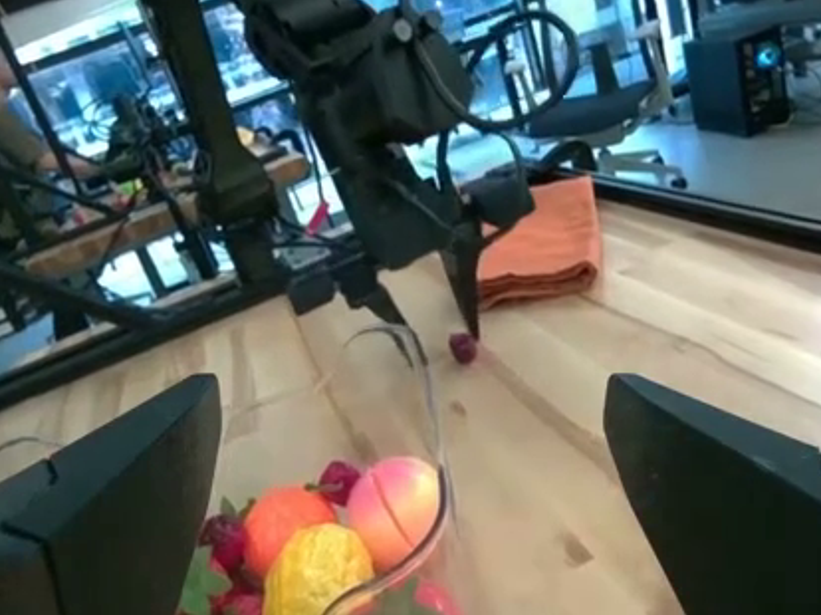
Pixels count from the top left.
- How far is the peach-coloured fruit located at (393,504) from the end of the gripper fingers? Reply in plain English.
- Distance is 20.5cm.
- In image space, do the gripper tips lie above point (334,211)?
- No.
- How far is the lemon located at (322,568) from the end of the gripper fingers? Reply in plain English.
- Distance is 19.1cm.
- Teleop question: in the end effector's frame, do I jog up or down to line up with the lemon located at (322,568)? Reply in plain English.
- Shift down.
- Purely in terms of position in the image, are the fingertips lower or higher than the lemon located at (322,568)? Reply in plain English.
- In the image, the fingertips appear higher than the lemon located at (322,568).
